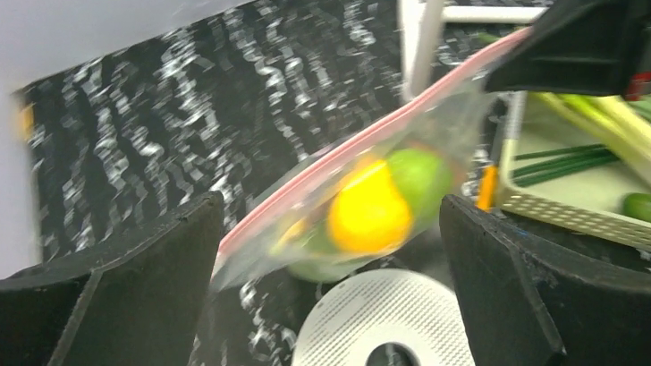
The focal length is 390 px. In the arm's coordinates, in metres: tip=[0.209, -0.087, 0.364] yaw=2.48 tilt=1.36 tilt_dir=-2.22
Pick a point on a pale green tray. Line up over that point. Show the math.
Pale green tray: pixel (552, 200)
Going straight down, the gripper lands at: (347, 300)
Offset right in the picture ≈ 0.229 m
Offset up in the picture ≈ 0.100 m
Picture right, in the arm's axes = (cos(yaw), sin(yaw)) = (cos(2.48), sin(2.48)) = (-0.789, 0.614)
Picture up, in the arm's axes = (-sin(yaw), cos(yaw)) = (-0.614, -0.789)
Move = offset right * picture right + offset up * picture up = 0.229 * (-0.789, 0.614) + 0.100 * (-0.614, -0.789) = (-0.242, 0.062) m
New position = tip + move = (0.209, -0.087) + (-0.242, 0.062) = (-0.033, -0.025) m
Distance to move = sqrt((-0.242)^2 + 0.062^2) = 0.250 m
Lined up before the move (within 0.02 m)? 0.250 >= 0.02, so no
